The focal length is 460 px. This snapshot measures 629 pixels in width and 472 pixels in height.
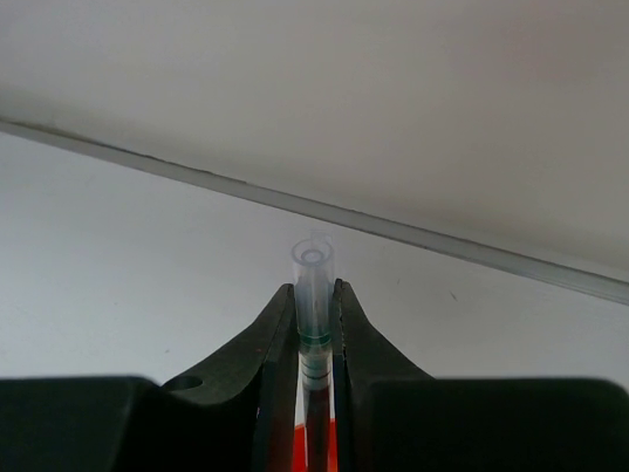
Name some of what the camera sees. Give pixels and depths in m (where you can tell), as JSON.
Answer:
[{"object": "thin green-banded pen", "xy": [314, 336], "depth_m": 0.130}, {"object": "round orange tub", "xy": [298, 471]}]

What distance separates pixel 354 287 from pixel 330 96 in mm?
152

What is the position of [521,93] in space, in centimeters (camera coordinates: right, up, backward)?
(12.2, 8.4, -26.6)

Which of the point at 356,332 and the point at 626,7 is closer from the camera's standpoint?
the point at 356,332

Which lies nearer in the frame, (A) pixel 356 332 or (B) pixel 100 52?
(A) pixel 356 332

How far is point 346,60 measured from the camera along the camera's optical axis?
0.308 metres

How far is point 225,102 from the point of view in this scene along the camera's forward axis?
0.405 metres

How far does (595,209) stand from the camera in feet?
1.012

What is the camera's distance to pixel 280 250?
0.418 metres

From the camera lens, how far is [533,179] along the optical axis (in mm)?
314

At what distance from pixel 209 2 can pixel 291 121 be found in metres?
0.106

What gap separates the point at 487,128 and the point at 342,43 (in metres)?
0.110

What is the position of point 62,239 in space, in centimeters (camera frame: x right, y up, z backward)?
(-25.4, -0.4, -47.6)

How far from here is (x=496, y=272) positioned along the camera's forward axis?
14.33 inches

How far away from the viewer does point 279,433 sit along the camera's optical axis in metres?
0.081

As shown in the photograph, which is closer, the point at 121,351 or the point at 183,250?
the point at 121,351

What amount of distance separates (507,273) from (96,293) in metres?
0.357

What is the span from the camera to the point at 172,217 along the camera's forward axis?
1.536 ft
